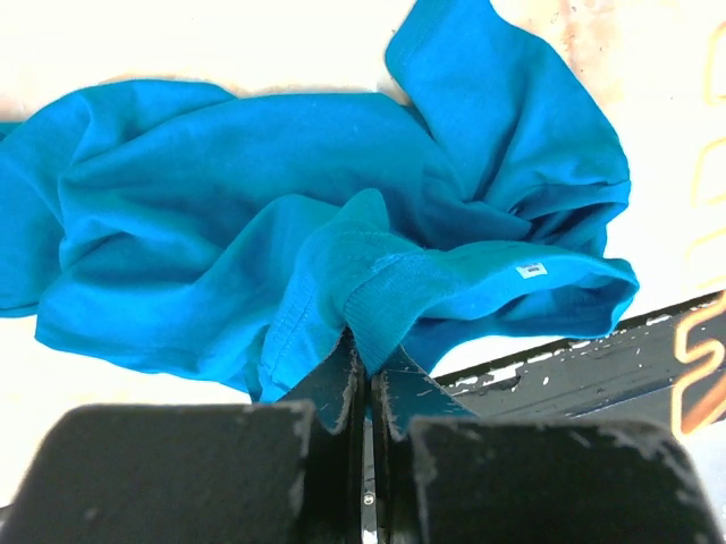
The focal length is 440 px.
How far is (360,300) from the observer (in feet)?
0.395

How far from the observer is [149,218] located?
0.235 m

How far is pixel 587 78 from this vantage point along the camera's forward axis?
0.920ft

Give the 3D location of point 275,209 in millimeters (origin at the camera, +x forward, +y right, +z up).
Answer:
(233, -49, 33)

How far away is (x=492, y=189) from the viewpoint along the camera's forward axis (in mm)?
257

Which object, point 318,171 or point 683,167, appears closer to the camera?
point 318,171

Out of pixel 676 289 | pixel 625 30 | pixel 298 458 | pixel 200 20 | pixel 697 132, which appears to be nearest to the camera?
pixel 298 458

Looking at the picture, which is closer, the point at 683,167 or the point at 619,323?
the point at 683,167

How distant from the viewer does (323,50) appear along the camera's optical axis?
0.258 m

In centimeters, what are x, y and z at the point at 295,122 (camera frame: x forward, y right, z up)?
(24.6, -4.1, 8.3)

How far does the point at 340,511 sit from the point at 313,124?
0.221m

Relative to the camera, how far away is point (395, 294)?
12.2 cm

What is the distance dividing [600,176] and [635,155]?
0.285 ft

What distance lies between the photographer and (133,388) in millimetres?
310

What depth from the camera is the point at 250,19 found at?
248mm

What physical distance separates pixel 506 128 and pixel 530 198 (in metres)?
0.043

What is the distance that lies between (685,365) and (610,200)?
20.2cm

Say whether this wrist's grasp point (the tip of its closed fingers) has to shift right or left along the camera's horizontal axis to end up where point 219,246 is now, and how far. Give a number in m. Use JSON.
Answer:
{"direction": "left", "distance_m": 0.085}

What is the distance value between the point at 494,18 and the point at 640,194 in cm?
16.2

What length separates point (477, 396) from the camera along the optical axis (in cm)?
34.4

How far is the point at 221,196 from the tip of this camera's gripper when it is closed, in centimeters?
14.6

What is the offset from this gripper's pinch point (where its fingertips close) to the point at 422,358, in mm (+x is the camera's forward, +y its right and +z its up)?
(62, 25, -22)

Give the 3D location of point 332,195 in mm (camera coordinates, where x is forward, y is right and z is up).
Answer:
(255, -21, 44)

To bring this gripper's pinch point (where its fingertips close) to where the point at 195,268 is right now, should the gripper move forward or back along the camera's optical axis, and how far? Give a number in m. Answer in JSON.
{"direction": "forward", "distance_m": 0.096}

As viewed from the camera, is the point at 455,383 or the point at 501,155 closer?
the point at 501,155

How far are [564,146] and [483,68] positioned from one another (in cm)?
6.3

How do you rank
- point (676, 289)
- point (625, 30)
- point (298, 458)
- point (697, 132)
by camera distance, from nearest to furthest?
point (298, 458), point (625, 30), point (697, 132), point (676, 289)
